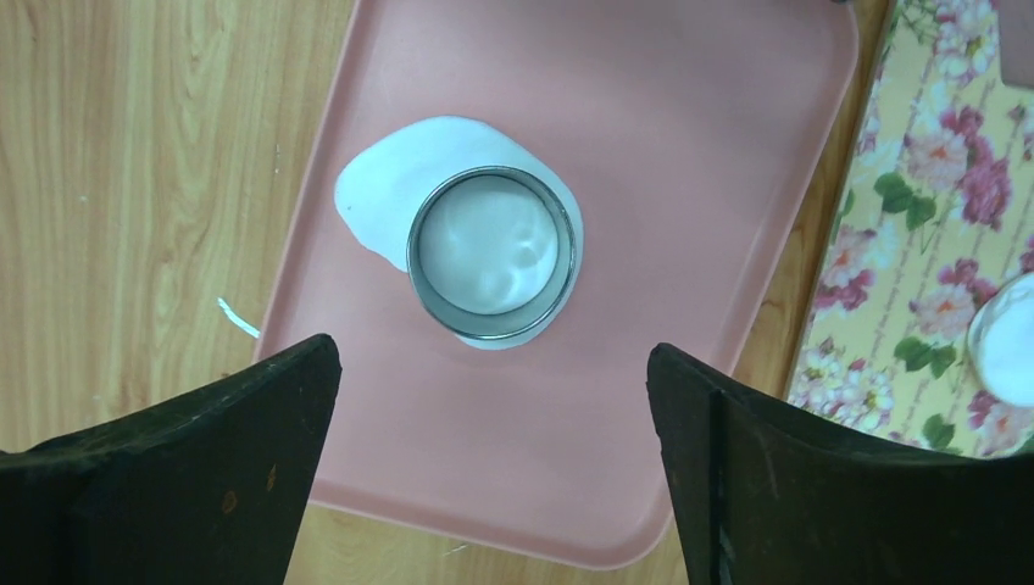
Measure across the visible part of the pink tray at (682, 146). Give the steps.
Real span ≈ 23.1 cm
Opposite edges: (307, 175), (759, 307)
Apparent span = √((759 − 307)² + (307 − 175)²) = 471 px
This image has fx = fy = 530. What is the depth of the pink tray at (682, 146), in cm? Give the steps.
Distance = focal length × real span / apparent span = 530 × 23.1 / 471 = 26.0 cm
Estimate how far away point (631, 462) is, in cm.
27.8
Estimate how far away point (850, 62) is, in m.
0.253
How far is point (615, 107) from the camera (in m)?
0.245
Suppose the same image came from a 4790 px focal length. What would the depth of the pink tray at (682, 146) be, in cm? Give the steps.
Distance = focal length × real span / apparent span = 4790 × 23.1 / 471 = 234.9 cm
